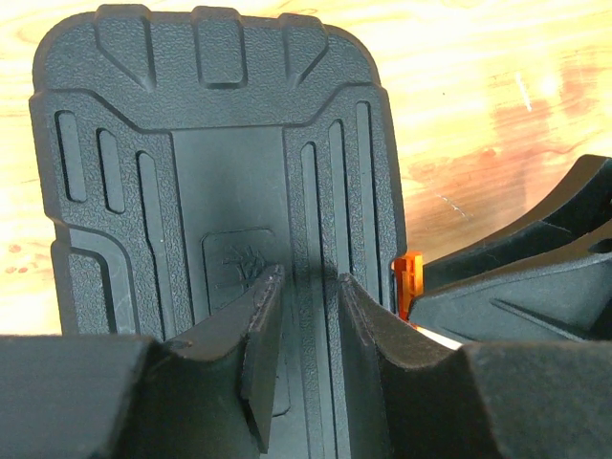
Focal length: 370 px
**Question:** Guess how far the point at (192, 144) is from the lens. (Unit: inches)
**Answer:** 5.3 inches or so.

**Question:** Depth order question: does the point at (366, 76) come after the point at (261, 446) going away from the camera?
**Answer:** yep

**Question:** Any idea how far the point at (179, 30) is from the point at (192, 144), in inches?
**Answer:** It's about 1.6 inches.

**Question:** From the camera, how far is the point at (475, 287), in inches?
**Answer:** Depth: 6.2 inches.

